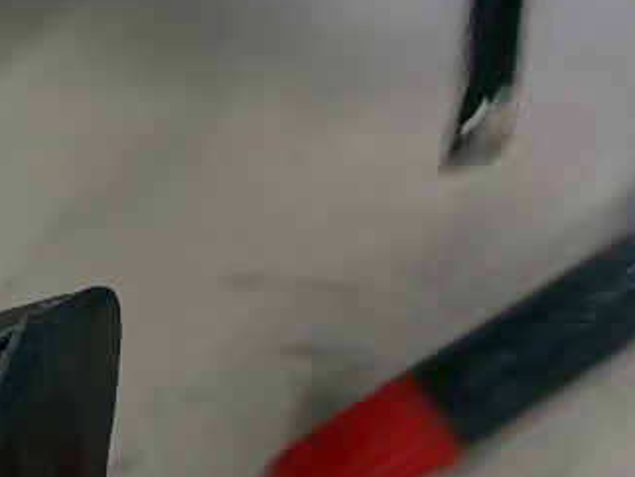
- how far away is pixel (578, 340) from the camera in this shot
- The image puts pixel (578, 340) at a depth of 5.5 inches.
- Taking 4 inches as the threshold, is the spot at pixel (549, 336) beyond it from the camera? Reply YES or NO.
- YES
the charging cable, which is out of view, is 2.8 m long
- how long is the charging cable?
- 2.8 m long
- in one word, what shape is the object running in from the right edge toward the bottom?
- cylindrical
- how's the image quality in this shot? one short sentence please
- it's pretty blurry and a bit dim, with soft edges and smeared detail.
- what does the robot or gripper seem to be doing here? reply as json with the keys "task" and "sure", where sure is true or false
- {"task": "maybe reaching for or moving near a long stick-like object", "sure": false}
